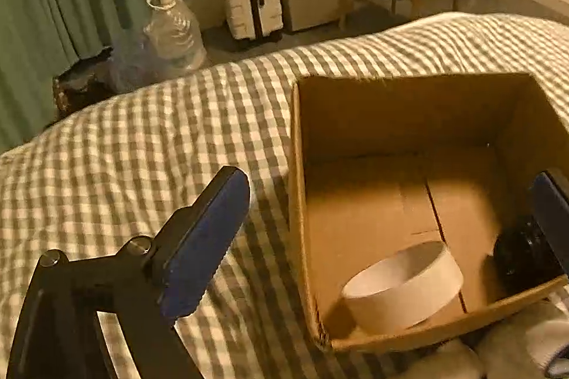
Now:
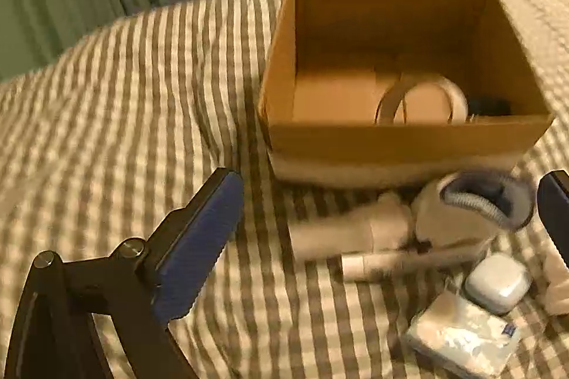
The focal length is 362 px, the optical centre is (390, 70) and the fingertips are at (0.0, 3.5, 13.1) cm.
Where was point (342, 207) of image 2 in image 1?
[398, 362]
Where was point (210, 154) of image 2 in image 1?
[228, 323]
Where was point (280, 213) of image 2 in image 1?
out of view
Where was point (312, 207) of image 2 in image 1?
[363, 367]
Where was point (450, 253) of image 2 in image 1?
out of view
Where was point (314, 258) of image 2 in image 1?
out of view
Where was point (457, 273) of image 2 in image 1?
out of view
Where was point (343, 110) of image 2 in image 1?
[370, 240]
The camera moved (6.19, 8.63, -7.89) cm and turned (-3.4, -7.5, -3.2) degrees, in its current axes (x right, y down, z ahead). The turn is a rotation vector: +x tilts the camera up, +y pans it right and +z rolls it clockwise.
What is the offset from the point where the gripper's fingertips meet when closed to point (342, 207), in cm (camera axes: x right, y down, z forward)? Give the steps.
Same point in image 1: (398, 362)
Lens distortion: too large to triangulate
Estimated depth ~ 29.5 cm
Right of the camera ~ -4.2 cm
Down from the camera ~ 11.8 cm
Offset = (right, down, depth) - fingertips = (-4.2, 11.8, 29.5) - (0.0, 3.5, 13.1) = (-4.2, 8.3, 16.4) cm
Between the fingers? no
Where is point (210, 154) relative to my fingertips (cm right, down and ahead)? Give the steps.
Same point in image 1: (228, 323)
Lens distortion: too large to triangulate
Estimated depth ~ 30.7 cm
Right of the camera ~ -17.1 cm
Down from the camera ~ 8.1 cm
Offset = (right, down, depth) - fingertips = (-17.1, 8.1, 30.7) - (0.0, 3.5, 13.1) = (-17.1, 4.6, 17.6) cm
Between the fingers? no
